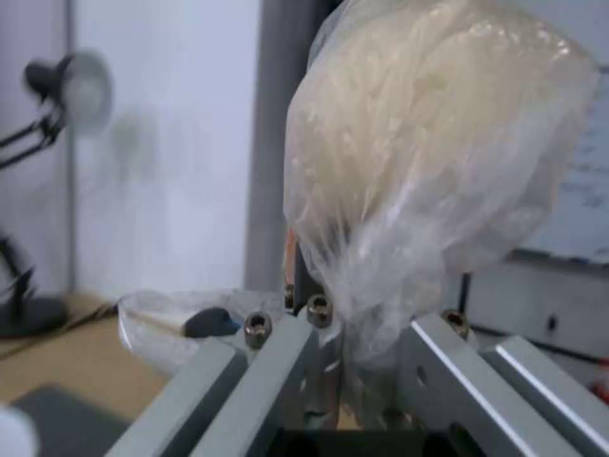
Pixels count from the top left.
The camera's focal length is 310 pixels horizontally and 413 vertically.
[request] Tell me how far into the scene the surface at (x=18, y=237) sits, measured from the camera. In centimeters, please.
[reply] Roughly 83.6 centimeters from the viewpoint.
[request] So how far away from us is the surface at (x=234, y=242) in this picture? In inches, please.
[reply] Approximately 26.9 inches.
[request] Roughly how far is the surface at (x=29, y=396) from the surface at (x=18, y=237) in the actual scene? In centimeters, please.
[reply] That's roughly 51.3 centimeters.
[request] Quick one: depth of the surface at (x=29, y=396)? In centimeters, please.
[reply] 49.8 centimeters, roughly.
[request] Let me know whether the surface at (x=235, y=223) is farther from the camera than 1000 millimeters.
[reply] no
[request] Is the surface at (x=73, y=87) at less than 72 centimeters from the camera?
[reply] yes
